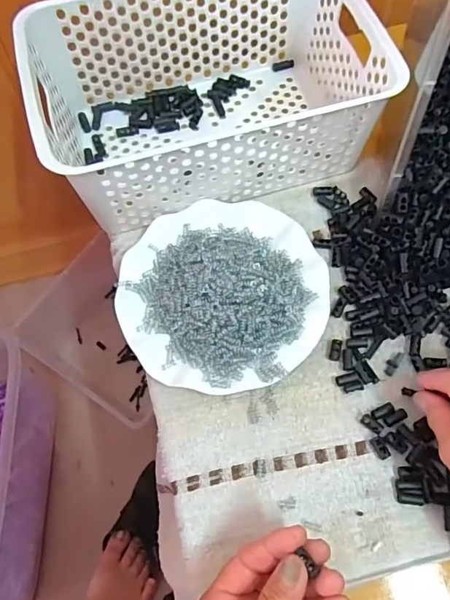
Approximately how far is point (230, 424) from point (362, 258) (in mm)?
192

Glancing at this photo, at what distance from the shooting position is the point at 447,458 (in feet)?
1.015

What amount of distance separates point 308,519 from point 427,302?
0.214 m

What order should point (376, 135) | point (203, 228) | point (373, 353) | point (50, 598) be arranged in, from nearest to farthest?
point (373, 353) < point (203, 228) < point (376, 135) < point (50, 598)

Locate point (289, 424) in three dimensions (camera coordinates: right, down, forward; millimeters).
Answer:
(54, 105, 377)

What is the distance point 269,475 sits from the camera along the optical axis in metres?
0.361

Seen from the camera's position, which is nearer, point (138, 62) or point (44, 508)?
point (138, 62)

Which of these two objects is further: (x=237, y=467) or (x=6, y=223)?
(x=6, y=223)

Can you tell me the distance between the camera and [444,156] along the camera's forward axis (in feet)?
1.346

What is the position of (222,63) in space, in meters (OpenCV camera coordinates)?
(-0.003, -0.265, 0.522)

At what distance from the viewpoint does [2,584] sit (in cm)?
70.0

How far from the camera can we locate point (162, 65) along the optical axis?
504 mm

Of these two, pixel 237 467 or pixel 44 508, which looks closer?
pixel 237 467

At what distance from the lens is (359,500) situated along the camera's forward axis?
1.153 ft

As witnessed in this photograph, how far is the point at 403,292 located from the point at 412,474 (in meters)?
0.155

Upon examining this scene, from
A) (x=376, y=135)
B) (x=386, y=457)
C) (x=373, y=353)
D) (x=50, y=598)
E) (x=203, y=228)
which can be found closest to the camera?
(x=386, y=457)

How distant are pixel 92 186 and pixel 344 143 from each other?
0.229 meters

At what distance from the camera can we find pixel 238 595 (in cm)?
28.7

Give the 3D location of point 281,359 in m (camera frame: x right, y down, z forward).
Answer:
(0.047, 0.050, 0.378)

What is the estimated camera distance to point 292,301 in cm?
39.1

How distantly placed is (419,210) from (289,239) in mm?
115

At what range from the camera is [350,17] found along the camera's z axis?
0.438 metres

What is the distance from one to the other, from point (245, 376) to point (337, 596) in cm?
16.3
